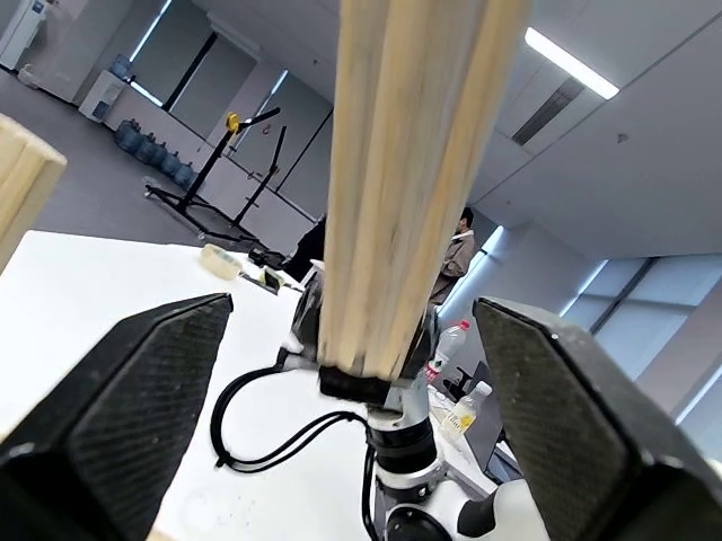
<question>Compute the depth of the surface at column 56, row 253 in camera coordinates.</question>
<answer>21 in</answer>
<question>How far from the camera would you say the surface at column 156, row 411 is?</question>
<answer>3 in</answer>
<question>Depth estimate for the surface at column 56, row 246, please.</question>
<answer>22 in</answer>
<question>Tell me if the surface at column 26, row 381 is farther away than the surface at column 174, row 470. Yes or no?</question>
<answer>Yes</answer>
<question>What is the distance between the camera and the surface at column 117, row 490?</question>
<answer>2 in</answer>
